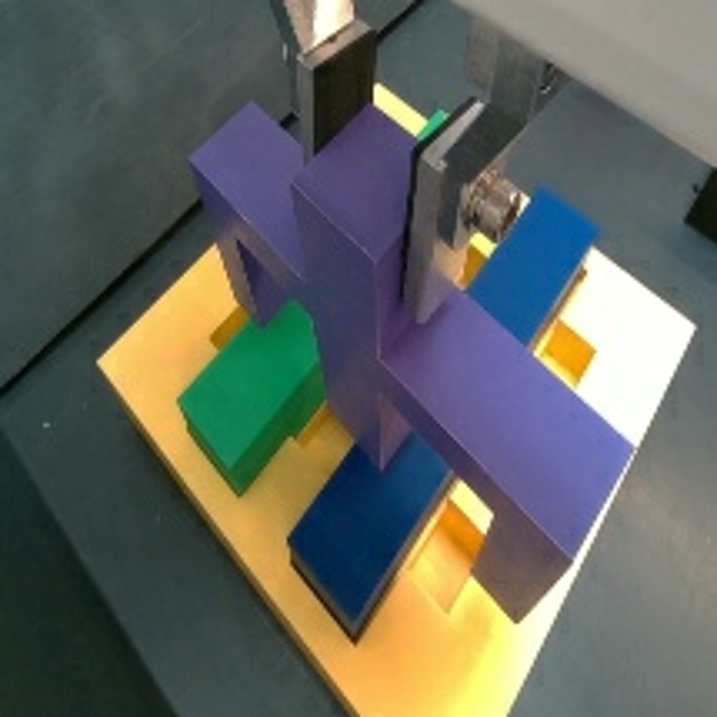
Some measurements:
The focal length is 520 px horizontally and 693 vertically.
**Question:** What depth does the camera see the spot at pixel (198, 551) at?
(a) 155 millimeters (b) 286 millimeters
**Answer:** (b)

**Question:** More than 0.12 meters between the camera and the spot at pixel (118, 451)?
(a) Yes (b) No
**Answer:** (a)

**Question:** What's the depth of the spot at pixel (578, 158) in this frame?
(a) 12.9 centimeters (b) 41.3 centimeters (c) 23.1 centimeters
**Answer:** (b)

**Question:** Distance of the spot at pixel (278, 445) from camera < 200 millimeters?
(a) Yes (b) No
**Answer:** (b)

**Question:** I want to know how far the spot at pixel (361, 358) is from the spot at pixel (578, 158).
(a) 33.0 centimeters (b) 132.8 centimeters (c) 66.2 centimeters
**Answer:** (a)

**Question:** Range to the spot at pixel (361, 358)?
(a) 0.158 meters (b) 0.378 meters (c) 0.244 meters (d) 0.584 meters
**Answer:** (a)

